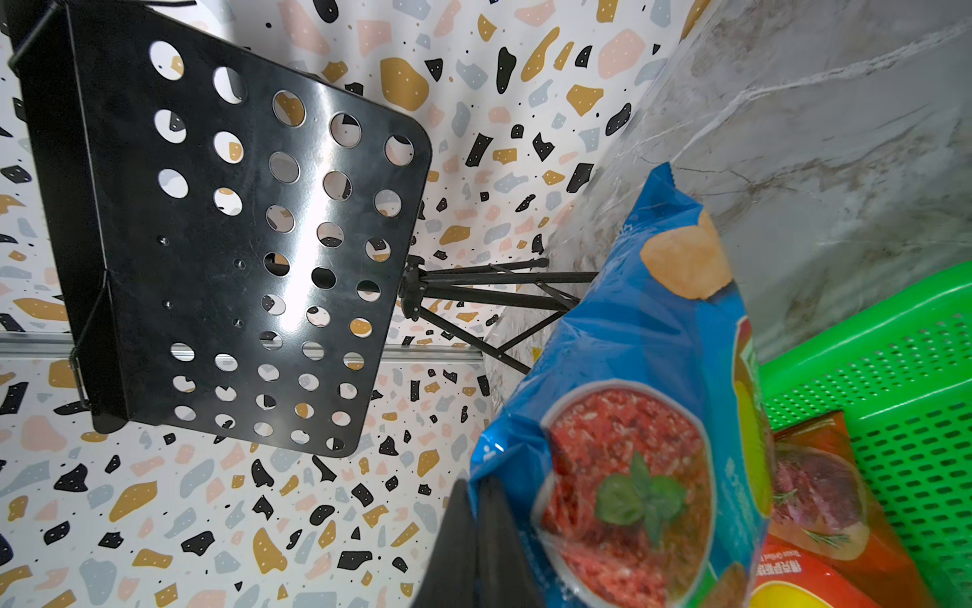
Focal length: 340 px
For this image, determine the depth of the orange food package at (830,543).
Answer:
approximately 230 millimeters
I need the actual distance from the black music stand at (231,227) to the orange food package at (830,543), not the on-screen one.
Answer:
approximately 513 millimeters
